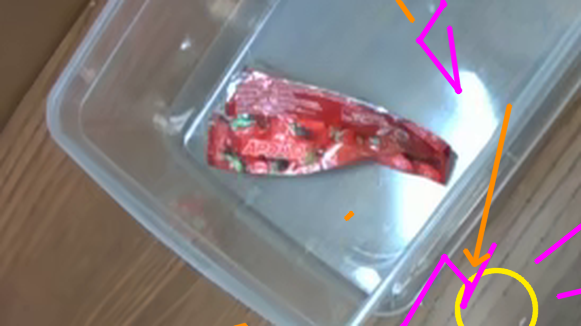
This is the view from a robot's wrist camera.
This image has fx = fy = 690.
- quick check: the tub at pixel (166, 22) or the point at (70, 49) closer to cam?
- The tub at pixel (166, 22)
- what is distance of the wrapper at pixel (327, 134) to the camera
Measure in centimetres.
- 38.0cm
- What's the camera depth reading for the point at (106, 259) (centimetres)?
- 45.9cm
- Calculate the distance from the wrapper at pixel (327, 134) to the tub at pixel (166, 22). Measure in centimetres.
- 9.8cm
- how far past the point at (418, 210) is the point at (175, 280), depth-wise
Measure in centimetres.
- 5.8cm
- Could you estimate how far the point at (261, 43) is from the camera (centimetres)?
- 43.3cm
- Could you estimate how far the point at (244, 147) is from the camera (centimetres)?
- 39.6cm
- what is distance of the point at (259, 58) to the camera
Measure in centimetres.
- 43.2cm
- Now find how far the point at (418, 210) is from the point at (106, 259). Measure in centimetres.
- 20.3cm
